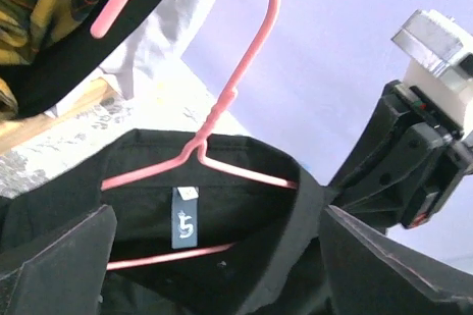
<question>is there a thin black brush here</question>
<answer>no</answer>
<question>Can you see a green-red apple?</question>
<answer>no</answer>
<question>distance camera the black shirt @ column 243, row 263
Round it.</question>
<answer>26 cm</answer>
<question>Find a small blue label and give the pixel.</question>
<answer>column 186, row 214</answer>
